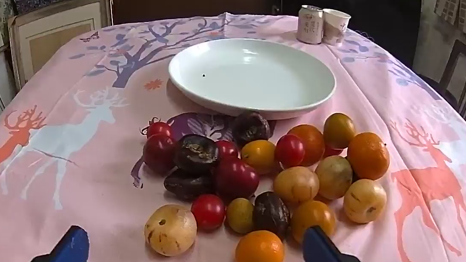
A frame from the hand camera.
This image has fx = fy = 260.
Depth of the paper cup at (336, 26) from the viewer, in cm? 51.0 cm.
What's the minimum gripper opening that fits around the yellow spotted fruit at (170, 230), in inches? Best guess: 1.6 in.
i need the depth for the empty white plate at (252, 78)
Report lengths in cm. Looks like 40.4 cm.
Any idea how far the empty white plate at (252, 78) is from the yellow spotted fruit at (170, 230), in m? They're about 0.302 m apart.
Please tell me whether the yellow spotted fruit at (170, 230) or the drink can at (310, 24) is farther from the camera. The more distant is the drink can.
